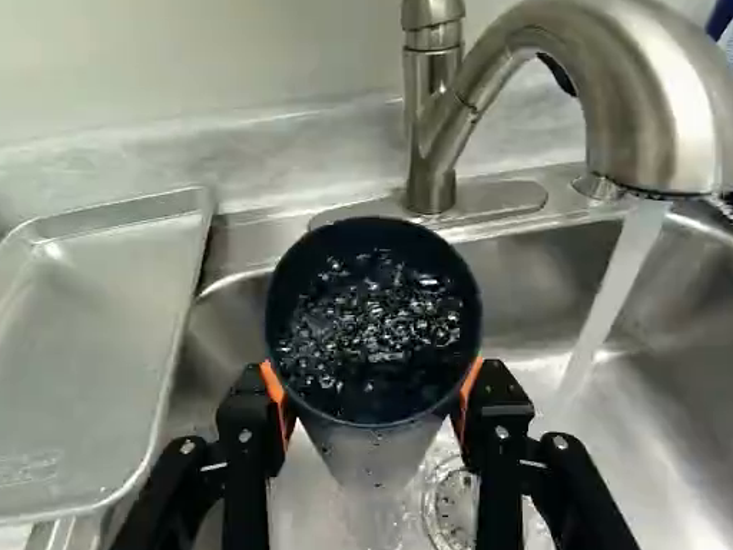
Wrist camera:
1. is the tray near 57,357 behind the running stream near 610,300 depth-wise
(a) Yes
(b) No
a
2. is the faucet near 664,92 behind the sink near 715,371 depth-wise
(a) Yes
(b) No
b
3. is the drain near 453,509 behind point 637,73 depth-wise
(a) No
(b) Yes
b
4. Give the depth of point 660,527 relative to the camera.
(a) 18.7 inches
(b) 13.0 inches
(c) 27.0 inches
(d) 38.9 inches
b
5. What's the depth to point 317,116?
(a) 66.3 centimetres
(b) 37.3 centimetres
b
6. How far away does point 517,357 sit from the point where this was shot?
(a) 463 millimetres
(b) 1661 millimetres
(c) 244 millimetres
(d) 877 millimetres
a
